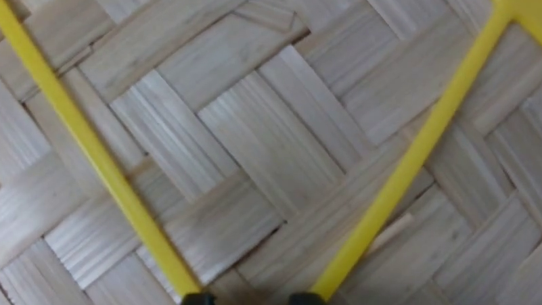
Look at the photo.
What's the distance from my viewpoint to the surface at <476, 122>? Reply in plain English.
The surface at <476, 122> has a depth from the camera of 13.4 centimetres.
Estimate the true distance between the surface at <257, 206> and the surface at <304, 260>. Reply in plain English.
The real-world distance between the surface at <257, 206> and the surface at <304, 260> is approximately 1.5 centimetres.
How far from the camera would you say the surface at <257, 206> is? Reply in plain English.
The camera is separated from the surface at <257, 206> by 12.6 centimetres.
Is the surface at <148, 301> at less than 20 centimetres from the camera? Write 1 for yes and 0 for no.
1
how far the surface at <451, 105> from the surface at <476, 122>
Reply in plain English.
As the crow flies, the surface at <451, 105> to the surface at <476, 122> is 0.6 centimetres.
So how far is the surface at <148, 301> from the surface at <28, 59>? Reply in plain English.
Between the surface at <148, 301> and the surface at <28, 59>, the distance is 5.9 centimetres.
